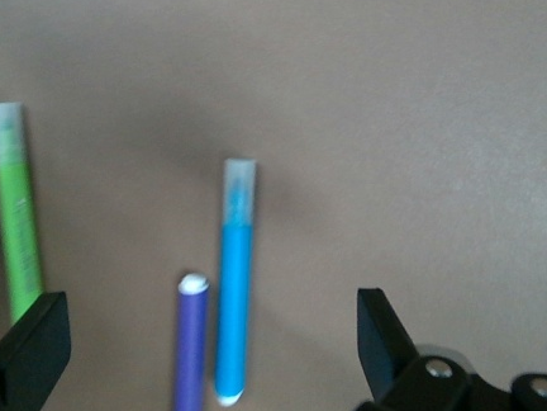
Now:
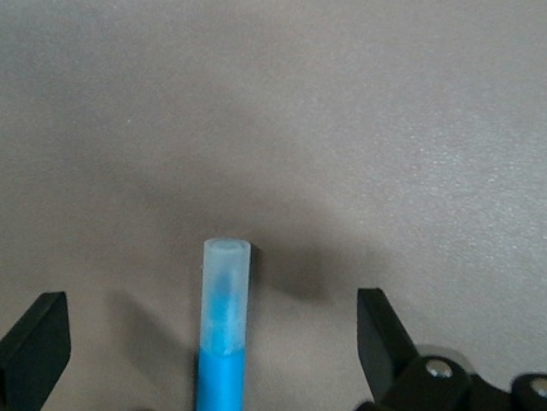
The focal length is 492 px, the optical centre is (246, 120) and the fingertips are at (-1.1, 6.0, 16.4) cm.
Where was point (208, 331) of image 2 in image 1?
[228, 213]
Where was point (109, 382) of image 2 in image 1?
[166, 248]
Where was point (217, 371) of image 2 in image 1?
[232, 238]
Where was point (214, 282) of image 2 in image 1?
[232, 182]
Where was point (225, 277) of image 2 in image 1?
[238, 179]
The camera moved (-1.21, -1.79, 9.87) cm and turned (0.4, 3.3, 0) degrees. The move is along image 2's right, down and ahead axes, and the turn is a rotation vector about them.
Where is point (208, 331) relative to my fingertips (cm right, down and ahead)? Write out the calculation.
Same point in image 1: (228, 213)
Lens distortion: small
Without the rotation = (228, 213) rotated by (-0.4, -3.3, 0) degrees = (199, 217)
Disparity in y = 217 − 331 = -114 px
Pixels from centre = 217 − 120 = 97 px
Depth = (focal length × move down − pixels from centre × move ahead) ÷ disparity = (492 × (-1.79) − 97 × 9.87) ÷ (-114) = (-880.68 − 957.39) ÷ (-114) = -1838.07 ÷ (-114) = 16.1 cm
Right of the camera = (x − centre x) × depth ÷ focal length = (208 − 246) × 16.1 ÷ 492 = -1.2 cm
Down from the camera = (y − centre y) × depth ÷ focal length = (331 − 120) × 16.1 ÷ 492 = 6.9 cm
Offset = (right, down, depth) − fingertips = (-1.2, 6.9, 16.1) − (-1.1, 6.0, 16.4) = (-0.1, 0.9, -0.3) cm
Between the fingers? yes
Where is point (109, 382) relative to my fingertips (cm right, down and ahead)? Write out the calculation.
Same point in image 1: (166, 248)
Lens distortion: small
Without the rotation = (166, 248) rotated by (-0.4, -3.3, 0) degrees = (136, 253)
Disparity in y = 253 − 382 = -129 px
Pixels from centre = 253 − 120 = 133 px
Depth = (focal length × move down − pixels from centre × move ahead) ÷ disparity = (492 × (-1.79) − 133 × 9.87) ÷ (-129) = (-880.68 − 1312.71) ÷ (-129) = -2193.39 ÷ (-129) = 17.0 cm
Right of the camera ≈ -4.8 cm
Down from the camera ≈ 9.2 cm
Offset = (right, down, depth) − fingertips = (-4.8, 9.2, 17.0) − (-1.1, 6.0, 16.4) = (-3.7, 3.2, 0.6) cm
Between the fingers? no
